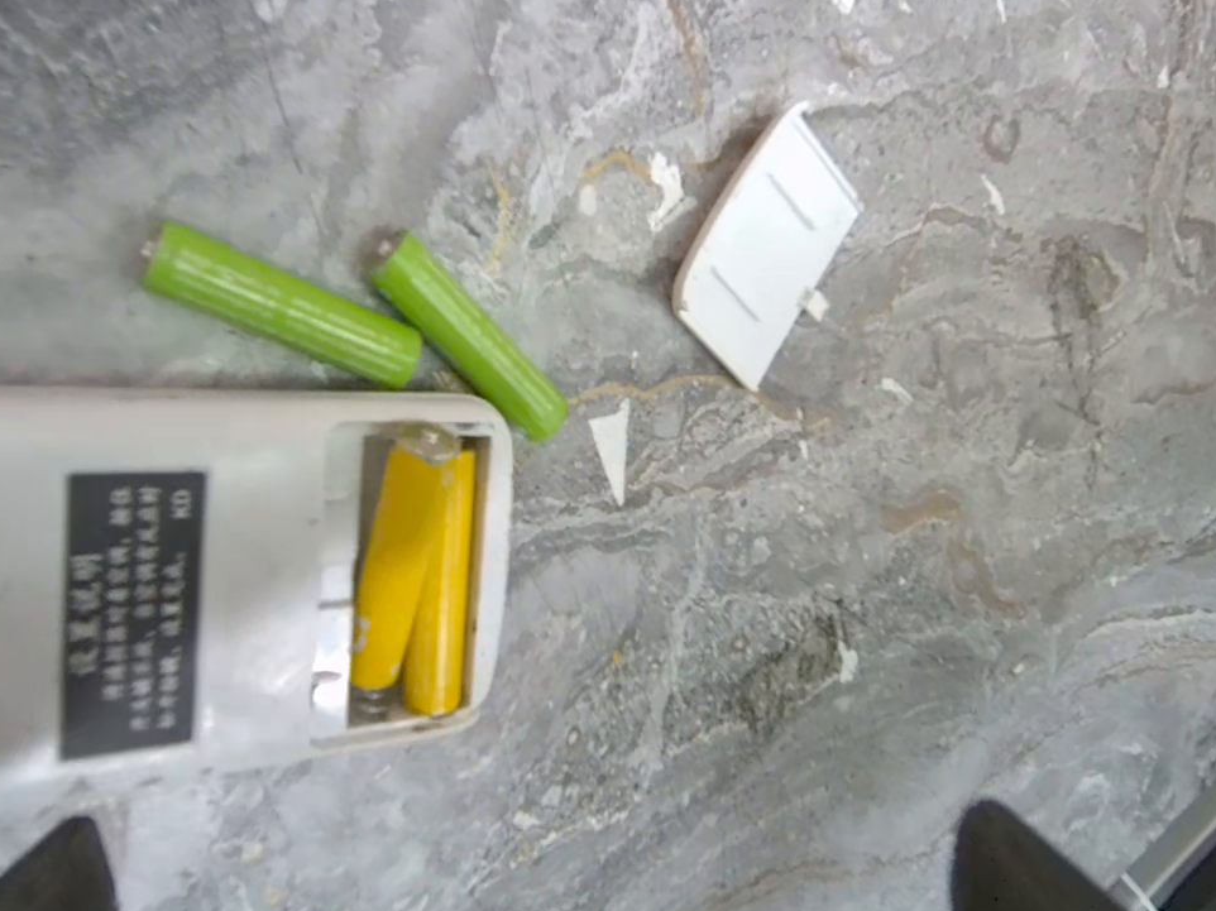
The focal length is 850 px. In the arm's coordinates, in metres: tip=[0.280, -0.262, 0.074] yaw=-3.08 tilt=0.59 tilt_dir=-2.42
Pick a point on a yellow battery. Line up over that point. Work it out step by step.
Yellow battery: at (440, 636)
Going straight down, the gripper lands at: (372, 674)
Gap right in the picture ~ 0.011 m
Gap up in the picture ~ 0.003 m
Picture right, in the arm's axes = (cos(yaw), sin(yaw)) = (cos(-3.08), sin(-3.08)) = (-0.998, -0.062)
Picture up, in the arm's axes = (-sin(yaw), cos(yaw)) = (0.062, -0.998)
Move = gap right * picture right + gap up * picture up = 0.011 * (-0.998, -0.062) + 0.003 * (0.062, -0.998) = (-0.011, -0.004) m
Goal = tip + move = (0.280, -0.262) + (-0.011, -0.004) = (0.269, -0.266) m
Length of the move = sqrt((-0.011)**2 + (-0.004)**2) = 0.012 m
Lined up before the move (within 0.02 m)? 0.012 < 0.02, so yes
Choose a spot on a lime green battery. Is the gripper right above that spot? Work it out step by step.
Lime green battery: at (212, 277)
Going straight down, the gripper lands at: (372, 674)
Gap right in the picture ~ -0.021 m
Gap up in the picture ~ 0.059 m
Picture right, in the arm's axes = (cos(yaw), sin(yaw)) = (cos(-3.08), sin(-3.08)) = (-0.998, -0.062)
Picture up, in the arm's axes = (-sin(yaw), cos(yaw)) = (0.062, -0.998)
Move = gap right * picture right + gap up * picture up = -0.021 * (-0.998, -0.062) + 0.059 * (0.062, -0.998) = (0.025, -0.058) m
Goal = tip + move = (0.280, -0.262) + (0.025, -0.058) = (0.305, -0.320) m
Length of the move = sqrt(0.025**2 + (-0.058)**2) = 0.063 m
Lined up (within 0.02 m)? 0.063 >= 0.02, so no
